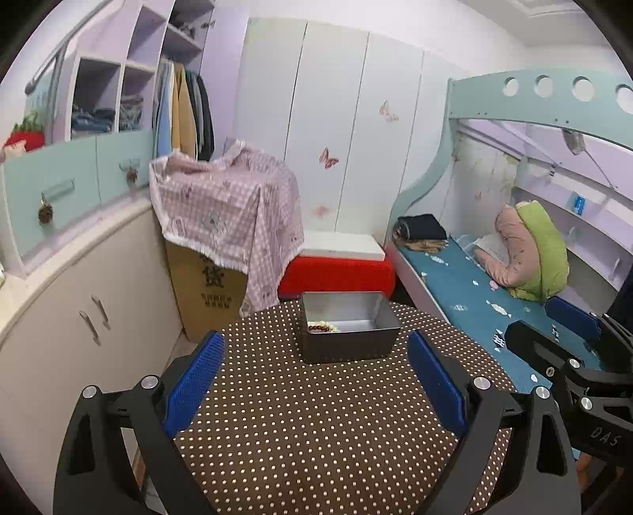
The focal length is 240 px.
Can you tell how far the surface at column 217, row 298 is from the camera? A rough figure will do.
Maybe 1.04 metres.

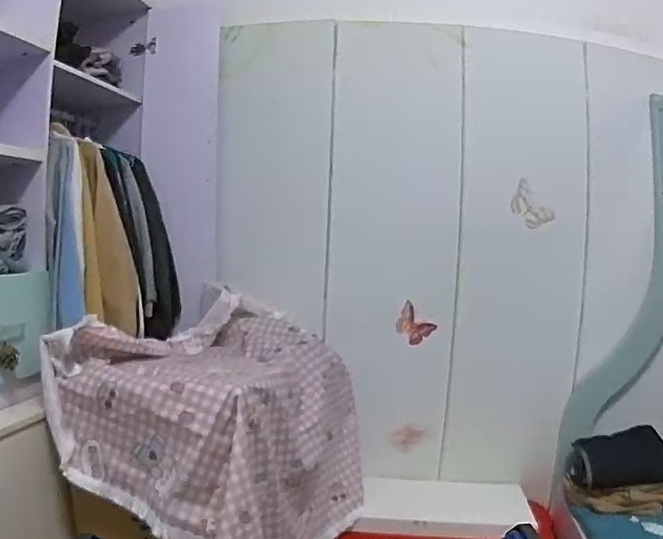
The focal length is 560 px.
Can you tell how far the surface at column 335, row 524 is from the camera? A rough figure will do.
Maybe 1.37 metres.

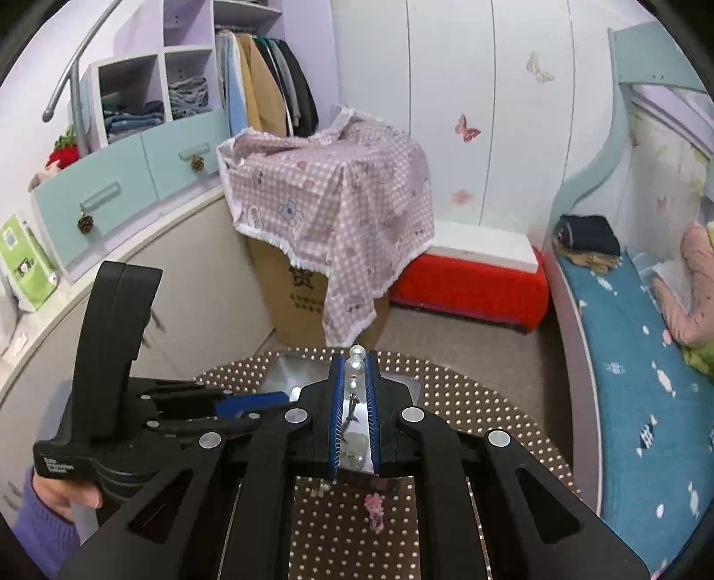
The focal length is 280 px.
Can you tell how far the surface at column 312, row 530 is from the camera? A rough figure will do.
Maybe 0.18 metres.

